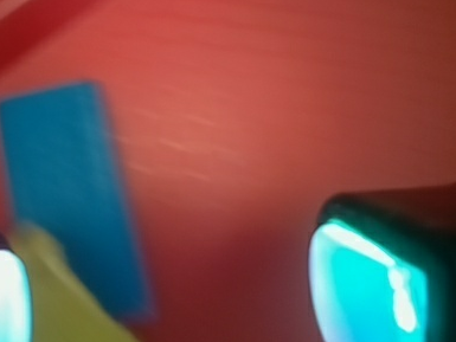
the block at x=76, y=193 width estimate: 2.8cm
